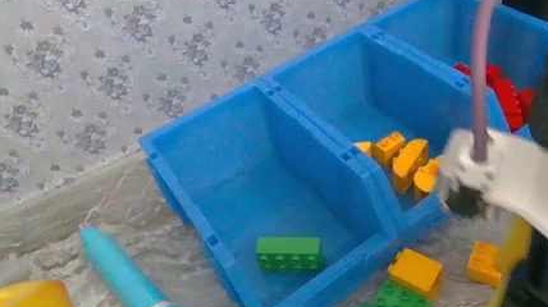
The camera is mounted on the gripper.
1. Which way should the orange lego at [418, 273] slide to reach the farther side edge of the photo, left or right?
left
2. Does a rightward nudge carry the orange lego at [418, 273] away from the centre or toward the centre of the image?
away from the centre
